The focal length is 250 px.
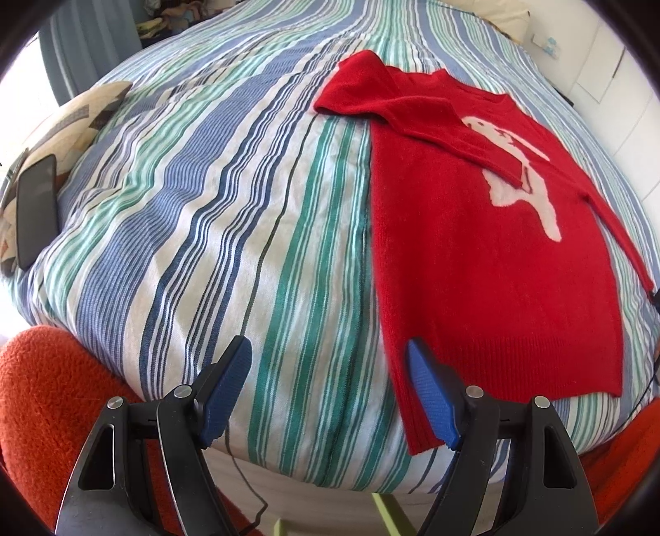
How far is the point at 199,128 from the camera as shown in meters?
0.214

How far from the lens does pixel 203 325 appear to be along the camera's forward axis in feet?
0.416

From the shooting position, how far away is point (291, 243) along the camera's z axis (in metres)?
0.158

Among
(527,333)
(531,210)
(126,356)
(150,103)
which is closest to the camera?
(126,356)

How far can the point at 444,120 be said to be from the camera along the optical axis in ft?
0.731

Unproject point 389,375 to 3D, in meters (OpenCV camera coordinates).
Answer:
(0.032, 0.054, 0.123)

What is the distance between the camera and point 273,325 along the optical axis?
5.18 inches

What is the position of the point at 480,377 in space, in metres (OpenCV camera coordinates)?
(0.091, 0.062, 0.122)

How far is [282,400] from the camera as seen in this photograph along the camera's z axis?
11.8 cm

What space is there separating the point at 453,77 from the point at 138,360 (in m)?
0.544

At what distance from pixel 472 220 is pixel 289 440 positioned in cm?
19.3

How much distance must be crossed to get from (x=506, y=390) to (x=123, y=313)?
0.241 meters

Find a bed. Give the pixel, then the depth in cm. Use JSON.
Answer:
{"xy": [248, 206], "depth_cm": 17.2}

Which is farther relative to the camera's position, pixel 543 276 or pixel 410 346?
pixel 543 276

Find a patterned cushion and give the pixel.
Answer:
(70, 124)

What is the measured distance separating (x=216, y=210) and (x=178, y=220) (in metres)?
0.030

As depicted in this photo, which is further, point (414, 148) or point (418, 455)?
point (414, 148)

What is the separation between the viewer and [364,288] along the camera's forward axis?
145mm

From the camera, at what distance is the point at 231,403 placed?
0.084 meters
